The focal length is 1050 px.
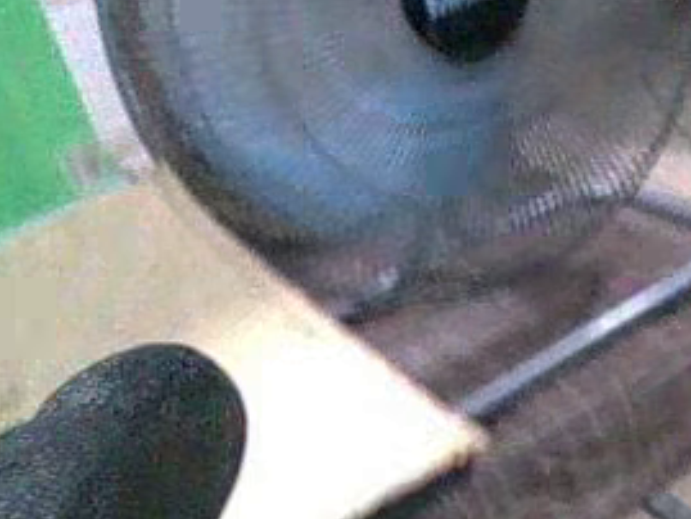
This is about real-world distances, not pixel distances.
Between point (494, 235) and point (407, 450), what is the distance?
49.1 cm

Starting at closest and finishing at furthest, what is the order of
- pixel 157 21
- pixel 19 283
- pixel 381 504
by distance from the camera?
1. pixel 381 504
2. pixel 19 283
3. pixel 157 21

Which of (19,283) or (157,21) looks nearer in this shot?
(19,283)

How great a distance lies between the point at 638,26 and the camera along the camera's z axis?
2.546ft

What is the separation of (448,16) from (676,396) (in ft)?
1.084

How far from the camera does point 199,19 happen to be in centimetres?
68.1

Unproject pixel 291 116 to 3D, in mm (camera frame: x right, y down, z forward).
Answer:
(-34, -94, 711)

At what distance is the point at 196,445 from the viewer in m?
0.092

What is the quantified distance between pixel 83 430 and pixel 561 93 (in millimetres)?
724

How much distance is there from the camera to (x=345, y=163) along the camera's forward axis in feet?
2.411

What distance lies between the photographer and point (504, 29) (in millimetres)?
699

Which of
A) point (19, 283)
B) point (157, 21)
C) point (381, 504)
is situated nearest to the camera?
point (381, 504)

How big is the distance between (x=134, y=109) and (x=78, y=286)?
0.717ft

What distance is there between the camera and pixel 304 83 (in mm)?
700

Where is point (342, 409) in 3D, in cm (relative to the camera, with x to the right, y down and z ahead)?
(0.0, 5.5, 38.4)

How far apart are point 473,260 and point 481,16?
22.3cm

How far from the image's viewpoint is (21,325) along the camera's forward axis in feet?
1.659

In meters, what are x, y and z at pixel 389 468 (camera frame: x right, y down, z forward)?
(0.015, 0.070, 0.348)

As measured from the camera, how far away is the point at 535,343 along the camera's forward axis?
78.1 cm

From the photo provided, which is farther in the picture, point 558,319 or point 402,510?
point 558,319

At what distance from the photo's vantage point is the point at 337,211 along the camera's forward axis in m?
0.760

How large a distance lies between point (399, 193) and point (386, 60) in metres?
0.105
